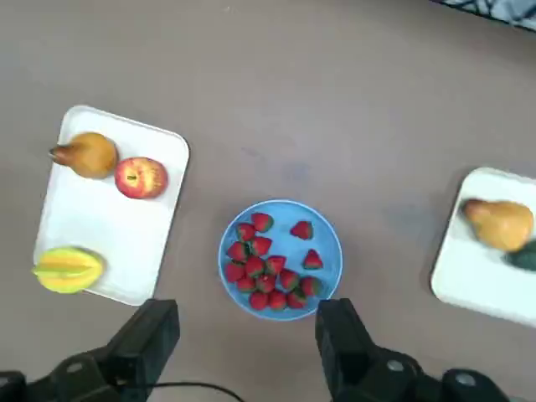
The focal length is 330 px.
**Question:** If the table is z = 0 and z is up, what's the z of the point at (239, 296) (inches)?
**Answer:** Around 0.8 inches

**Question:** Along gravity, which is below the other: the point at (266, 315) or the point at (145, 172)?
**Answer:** The point at (266, 315)

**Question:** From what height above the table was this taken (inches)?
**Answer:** Around 20.8 inches

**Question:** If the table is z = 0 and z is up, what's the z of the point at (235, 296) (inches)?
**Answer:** Around 0.9 inches

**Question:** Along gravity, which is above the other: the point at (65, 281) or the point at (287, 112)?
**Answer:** The point at (65, 281)

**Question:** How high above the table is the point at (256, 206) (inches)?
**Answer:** Around 1.0 inches

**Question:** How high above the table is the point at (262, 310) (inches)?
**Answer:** Around 0.9 inches

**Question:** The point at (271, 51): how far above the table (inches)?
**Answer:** Around 0.0 inches

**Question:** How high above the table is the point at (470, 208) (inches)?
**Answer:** Around 1.6 inches

